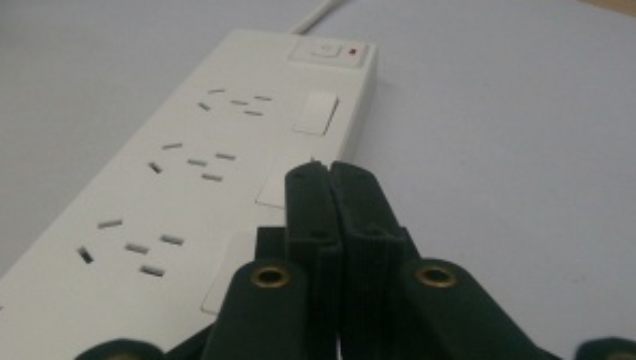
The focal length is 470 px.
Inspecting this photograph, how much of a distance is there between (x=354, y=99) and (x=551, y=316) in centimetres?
11.5

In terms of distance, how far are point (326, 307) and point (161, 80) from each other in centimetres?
22.9

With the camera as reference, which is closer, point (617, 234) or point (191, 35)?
point (617, 234)

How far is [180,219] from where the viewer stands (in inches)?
6.08

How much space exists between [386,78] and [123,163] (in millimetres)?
166

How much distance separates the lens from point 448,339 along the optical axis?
6.0 centimetres

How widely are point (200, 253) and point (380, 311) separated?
3.15 inches

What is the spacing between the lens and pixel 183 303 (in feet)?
0.427

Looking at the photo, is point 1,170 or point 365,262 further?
point 1,170

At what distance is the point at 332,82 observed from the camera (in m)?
0.227

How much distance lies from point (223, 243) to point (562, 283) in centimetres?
12.1

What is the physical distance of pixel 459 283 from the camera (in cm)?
7.1

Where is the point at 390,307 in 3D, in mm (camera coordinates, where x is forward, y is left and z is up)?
(76, -11, -20)

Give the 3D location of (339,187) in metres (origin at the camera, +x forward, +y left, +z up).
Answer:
(0.095, -0.004, -0.001)

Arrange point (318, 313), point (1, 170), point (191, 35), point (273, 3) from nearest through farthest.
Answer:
point (318, 313), point (1, 170), point (191, 35), point (273, 3)

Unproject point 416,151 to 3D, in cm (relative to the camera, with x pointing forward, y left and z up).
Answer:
(23.0, -4.7, 1.4)

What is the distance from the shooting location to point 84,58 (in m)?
0.289

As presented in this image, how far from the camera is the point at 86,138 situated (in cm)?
22.5

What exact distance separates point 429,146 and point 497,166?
0.032m

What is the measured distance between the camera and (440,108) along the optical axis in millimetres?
259

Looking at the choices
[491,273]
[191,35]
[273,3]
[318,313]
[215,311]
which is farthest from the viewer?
[273,3]

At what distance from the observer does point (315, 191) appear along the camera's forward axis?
0.094 metres

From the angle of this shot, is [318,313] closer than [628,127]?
Yes
